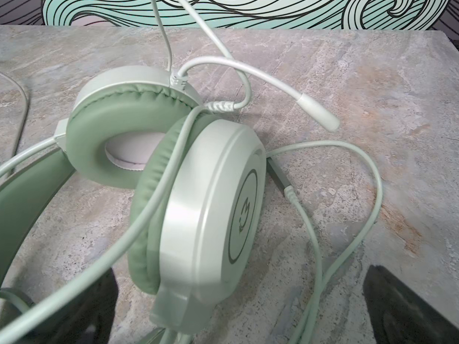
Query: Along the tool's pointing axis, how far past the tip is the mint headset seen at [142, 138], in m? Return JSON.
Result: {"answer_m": 0.094}
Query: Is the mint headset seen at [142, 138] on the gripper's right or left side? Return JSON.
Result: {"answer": "left"}
